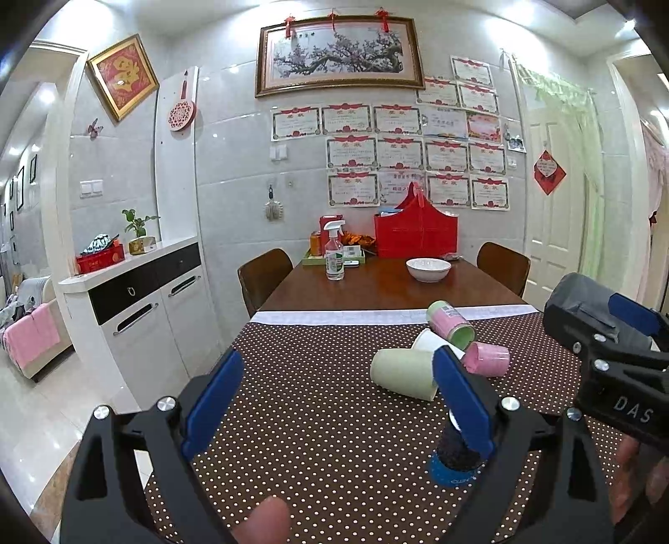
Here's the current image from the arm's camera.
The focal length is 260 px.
Quick one: how much further out is pixel (x=210, y=262) than pixel (x=514, y=313)?
[A] 147.5 cm
[B] 95.1 cm
[C] 228.8 cm
[D] 354.9 cm
B
Seen from the camera, which is farther off, pixel (x=494, y=207) or pixel (x=152, y=320)?
[A] pixel (x=494, y=207)
[B] pixel (x=152, y=320)
A
In this picture, how far from the camera is pixel (x=345, y=280)?
[A] 639.7 cm
[B] 181.4 cm
[C] 96.6 cm
[D] 340.6 cm
C
Determine whether pixel (x=321, y=204) is located at a distance greater than 78 cm from the camera.
[A] Yes
[B] No
A
quick q: pixel (x=464, y=311) under 40 cm from the cam?
[A] No
[B] Yes
A
Pixel (x=345, y=280) from pixel (x=514, y=313), distance?
[A] 181.9 cm
[B] 104.9 cm
[C] 315.3 cm
[D] 60.5 cm
D
